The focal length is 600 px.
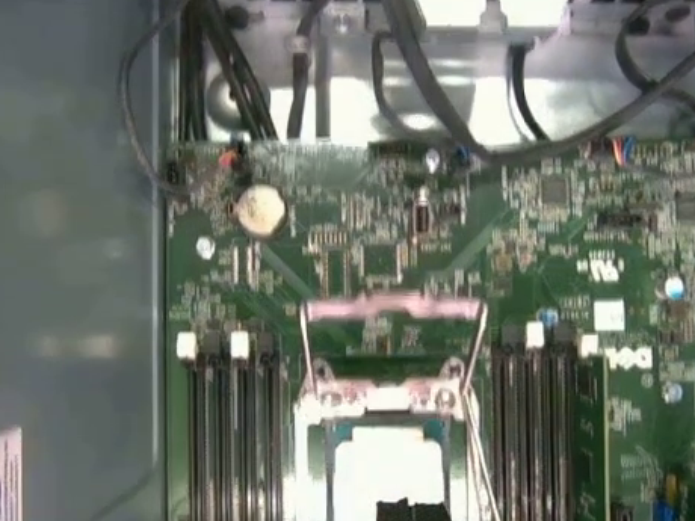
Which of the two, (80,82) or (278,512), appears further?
(278,512)

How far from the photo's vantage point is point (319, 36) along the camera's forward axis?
27.5 cm

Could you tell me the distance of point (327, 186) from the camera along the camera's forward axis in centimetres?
25.5

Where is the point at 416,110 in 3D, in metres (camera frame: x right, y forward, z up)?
(0.031, 0.271, 0.067)

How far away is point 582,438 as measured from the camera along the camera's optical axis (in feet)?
0.753

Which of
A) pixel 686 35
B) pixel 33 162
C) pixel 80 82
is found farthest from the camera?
pixel 686 35

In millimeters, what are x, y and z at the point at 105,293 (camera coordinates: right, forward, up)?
(-80, 201, -11)

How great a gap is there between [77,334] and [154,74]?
0.121 m

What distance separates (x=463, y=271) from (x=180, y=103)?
5.71 inches

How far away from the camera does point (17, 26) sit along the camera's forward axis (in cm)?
15.2

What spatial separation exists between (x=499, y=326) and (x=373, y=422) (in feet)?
0.215

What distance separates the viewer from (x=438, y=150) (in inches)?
10.03

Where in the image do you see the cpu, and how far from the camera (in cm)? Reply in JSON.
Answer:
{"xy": [387, 477], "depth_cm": 23.5}

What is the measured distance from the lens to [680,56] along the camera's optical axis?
0.894 ft

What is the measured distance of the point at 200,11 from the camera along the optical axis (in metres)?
0.266

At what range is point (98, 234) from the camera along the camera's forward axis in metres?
0.197

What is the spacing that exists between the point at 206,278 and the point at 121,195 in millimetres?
51

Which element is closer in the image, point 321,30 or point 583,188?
point 583,188
